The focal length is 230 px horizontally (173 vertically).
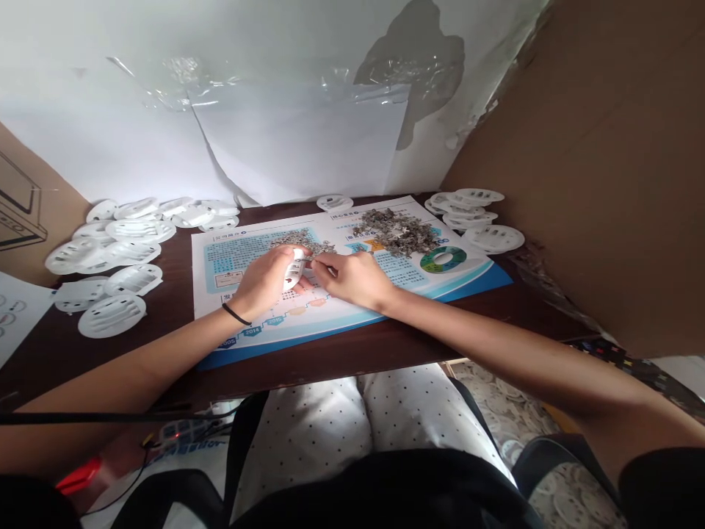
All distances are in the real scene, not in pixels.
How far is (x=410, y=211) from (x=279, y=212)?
25.7 cm

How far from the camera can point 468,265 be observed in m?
0.36

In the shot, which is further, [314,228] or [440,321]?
[314,228]

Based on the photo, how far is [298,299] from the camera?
303 millimetres

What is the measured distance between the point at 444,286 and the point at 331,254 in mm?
168

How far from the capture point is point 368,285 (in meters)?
0.26

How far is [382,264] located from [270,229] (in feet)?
0.69

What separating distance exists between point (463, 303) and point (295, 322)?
0.22 meters

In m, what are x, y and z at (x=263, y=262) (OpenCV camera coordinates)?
(-0.099, -0.003, 0.252)

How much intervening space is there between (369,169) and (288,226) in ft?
0.66

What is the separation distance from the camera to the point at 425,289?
32.4 cm

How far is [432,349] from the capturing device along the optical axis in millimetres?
273

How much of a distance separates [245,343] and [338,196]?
379mm

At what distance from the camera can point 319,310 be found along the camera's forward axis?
29.3cm

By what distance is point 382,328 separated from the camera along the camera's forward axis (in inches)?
11.33

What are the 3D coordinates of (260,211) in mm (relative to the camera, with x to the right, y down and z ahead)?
(-181, -138, 449)

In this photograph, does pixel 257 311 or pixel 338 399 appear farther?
pixel 338 399

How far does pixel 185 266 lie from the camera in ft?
1.09

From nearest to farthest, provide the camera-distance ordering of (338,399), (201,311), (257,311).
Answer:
(257,311), (201,311), (338,399)

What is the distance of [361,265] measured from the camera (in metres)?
0.26

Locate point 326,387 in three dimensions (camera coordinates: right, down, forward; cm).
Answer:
(-4.5, 27.5, 39.0)

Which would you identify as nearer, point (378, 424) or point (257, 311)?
point (257, 311)

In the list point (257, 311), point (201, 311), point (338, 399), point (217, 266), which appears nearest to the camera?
point (257, 311)
